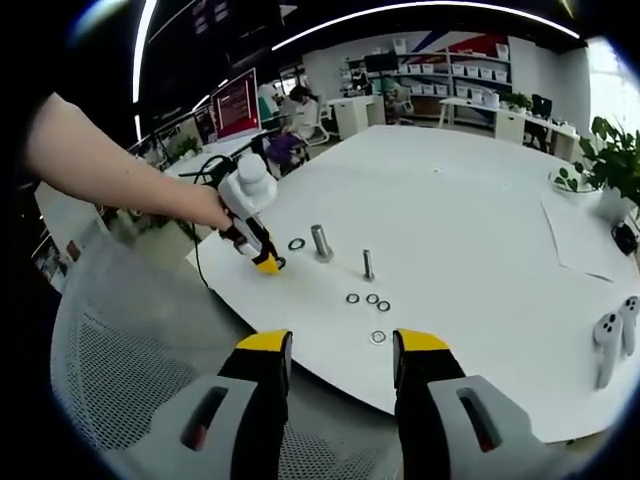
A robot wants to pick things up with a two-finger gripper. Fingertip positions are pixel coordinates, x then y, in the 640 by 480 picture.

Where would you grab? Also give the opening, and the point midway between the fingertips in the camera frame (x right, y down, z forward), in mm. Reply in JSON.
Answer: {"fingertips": [[304, 243], [338, 240]], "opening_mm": 60, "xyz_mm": [-22, 5, 357]}

